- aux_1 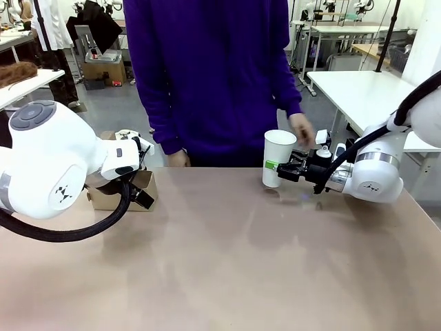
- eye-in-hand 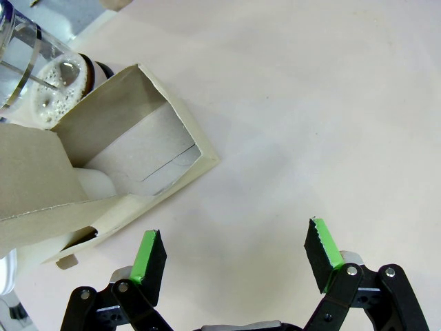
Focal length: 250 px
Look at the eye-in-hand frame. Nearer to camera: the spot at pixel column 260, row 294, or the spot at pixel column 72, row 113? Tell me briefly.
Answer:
The spot at pixel column 72, row 113 is closest.
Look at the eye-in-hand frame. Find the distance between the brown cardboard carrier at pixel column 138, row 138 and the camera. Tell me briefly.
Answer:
The depth is 26 centimetres.
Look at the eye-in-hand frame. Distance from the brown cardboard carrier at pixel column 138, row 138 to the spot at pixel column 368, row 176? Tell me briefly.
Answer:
Around 24 centimetres.
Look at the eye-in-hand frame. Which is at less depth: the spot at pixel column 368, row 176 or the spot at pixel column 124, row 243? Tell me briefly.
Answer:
Closer: the spot at pixel column 368, row 176
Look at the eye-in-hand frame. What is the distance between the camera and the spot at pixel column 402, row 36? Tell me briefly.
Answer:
It's roughly 22 centimetres from the lens.
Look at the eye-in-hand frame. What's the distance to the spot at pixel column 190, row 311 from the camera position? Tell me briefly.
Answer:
It's roughly 24 centimetres from the lens.
